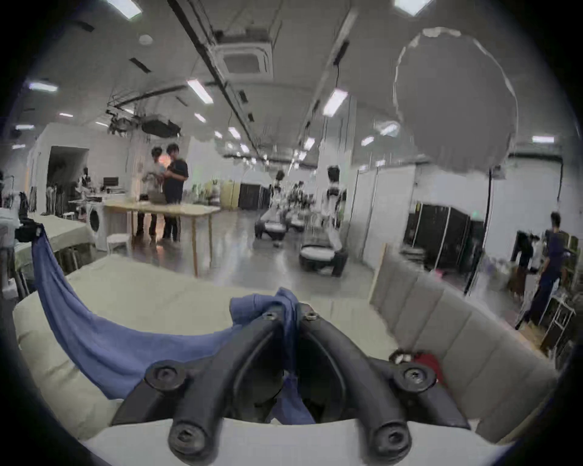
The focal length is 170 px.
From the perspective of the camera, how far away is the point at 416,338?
0.494 m

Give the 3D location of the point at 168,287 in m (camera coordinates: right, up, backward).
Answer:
(-0.696, -0.306, -0.788)

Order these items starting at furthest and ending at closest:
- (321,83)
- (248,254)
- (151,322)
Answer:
(321,83) → (248,254) → (151,322)

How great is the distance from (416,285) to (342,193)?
182.6 centimetres

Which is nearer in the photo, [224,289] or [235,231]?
[224,289]

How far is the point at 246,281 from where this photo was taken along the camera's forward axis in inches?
79.83

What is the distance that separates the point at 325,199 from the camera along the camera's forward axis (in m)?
2.353

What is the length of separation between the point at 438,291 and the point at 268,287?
174.6 cm

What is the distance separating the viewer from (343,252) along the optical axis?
242.5 centimetres

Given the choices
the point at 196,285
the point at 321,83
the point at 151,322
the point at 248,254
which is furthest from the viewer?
the point at 321,83

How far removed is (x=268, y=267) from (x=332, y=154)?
4657 millimetres

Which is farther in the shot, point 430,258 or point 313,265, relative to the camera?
point 430,258

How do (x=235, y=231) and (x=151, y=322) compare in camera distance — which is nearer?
(x=151, y=322)

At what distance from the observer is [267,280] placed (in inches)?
83.97

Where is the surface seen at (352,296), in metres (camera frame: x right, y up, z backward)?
(0.744, -0.775, -1.937)

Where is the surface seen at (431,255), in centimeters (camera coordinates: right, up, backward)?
(298.5, -46.9, -286.0)

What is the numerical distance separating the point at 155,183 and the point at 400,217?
3953 millimetres

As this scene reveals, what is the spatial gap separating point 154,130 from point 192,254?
232.58 inches

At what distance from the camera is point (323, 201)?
2382 mm

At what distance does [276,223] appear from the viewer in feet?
12.864

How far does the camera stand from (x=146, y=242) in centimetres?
237.4

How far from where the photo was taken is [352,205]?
3.937m

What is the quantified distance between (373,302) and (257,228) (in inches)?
121.13
